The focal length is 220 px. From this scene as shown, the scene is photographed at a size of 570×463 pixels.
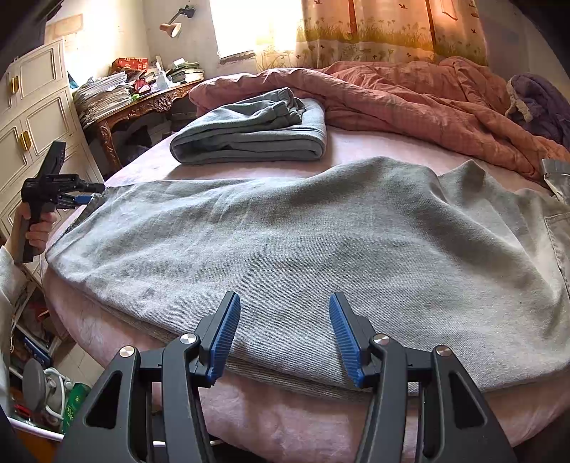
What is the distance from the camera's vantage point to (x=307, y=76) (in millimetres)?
443

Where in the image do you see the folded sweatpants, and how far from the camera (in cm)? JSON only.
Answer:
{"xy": [249, 131], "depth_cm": 34.5}

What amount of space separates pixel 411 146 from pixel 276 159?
275mm

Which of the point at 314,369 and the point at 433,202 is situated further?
the point at 433,202

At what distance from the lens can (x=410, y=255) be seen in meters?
0.155

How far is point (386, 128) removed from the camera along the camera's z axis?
1.355 ft

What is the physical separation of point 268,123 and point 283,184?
20.5 centimetres

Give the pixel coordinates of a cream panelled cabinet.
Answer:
(31,118)

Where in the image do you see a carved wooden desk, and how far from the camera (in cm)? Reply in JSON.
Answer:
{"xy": [142, 106], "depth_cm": 82.6}

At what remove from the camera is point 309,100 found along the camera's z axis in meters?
0.448

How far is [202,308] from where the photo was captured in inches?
5.45

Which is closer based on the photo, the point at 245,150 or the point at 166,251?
the point at 166,251

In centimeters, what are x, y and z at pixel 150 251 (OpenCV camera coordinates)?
(-13.6, 1.1, 19.2)

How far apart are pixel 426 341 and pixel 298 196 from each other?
0.534 ft

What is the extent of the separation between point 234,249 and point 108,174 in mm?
1345

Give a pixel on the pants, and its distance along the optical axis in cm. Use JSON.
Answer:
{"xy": [320, 249], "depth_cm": 16.7}

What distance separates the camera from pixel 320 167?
1.011 ft

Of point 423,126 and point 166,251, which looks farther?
point 423,126

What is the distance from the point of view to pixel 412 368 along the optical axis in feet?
0.202

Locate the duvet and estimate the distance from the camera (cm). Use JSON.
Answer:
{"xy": [409, 96], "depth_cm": 38.9}

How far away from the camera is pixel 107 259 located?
0.192 meters

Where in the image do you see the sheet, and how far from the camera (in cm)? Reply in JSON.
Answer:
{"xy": [285, 417], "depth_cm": 9.9}

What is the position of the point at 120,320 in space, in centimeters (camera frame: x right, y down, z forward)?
(-15.1, 7.4, 14.9)
